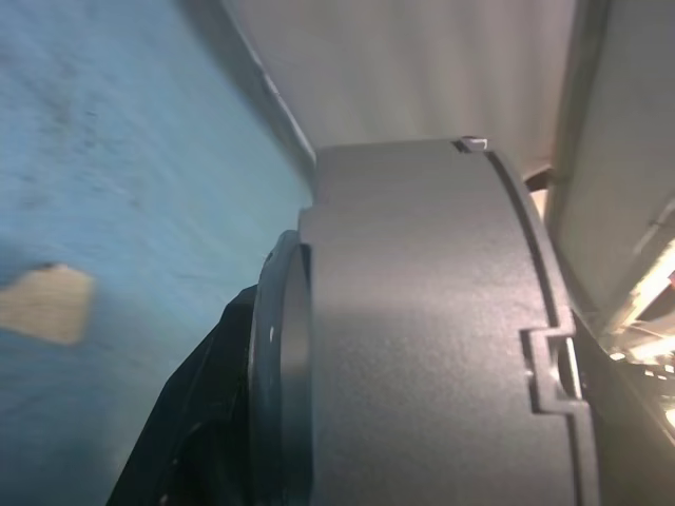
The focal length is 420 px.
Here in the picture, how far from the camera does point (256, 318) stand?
67 mm

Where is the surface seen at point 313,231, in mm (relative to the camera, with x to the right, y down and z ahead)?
(-4, -4, 65)

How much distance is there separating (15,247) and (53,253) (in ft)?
0.038

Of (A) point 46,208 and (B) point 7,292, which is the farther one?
(A) point 46,208

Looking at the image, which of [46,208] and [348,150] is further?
[46,208]

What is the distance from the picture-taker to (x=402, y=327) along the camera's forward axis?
5.9 centimetres

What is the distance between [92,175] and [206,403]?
13.0cm

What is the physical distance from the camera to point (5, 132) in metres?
0.125

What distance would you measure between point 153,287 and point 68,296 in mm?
42

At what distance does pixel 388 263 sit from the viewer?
0.063 metres

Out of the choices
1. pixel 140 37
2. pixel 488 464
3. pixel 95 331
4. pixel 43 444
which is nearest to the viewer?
pixel 488 464

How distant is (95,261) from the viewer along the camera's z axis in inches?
5.46

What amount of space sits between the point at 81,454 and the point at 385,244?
10.0 cm

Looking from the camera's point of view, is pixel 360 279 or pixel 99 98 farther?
pixel 99 98

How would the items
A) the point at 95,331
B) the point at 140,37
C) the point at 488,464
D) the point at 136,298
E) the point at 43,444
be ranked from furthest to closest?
1. the point at 140,37
2. the point at 136,298
3. the point at 95,331
4. the point at 43,444
5. the point at 488,464

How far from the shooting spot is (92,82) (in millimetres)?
179

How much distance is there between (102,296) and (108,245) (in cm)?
2.2

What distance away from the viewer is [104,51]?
19.9 centimetres

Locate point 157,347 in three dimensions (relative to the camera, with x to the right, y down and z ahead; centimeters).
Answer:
(-6.6, 3.4, 15.1)

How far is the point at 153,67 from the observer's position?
0.807 ft

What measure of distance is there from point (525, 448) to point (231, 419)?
0.041m

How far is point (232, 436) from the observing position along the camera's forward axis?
0.061m

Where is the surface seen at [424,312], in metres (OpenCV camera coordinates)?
(0.012, 0.008, 0.060)
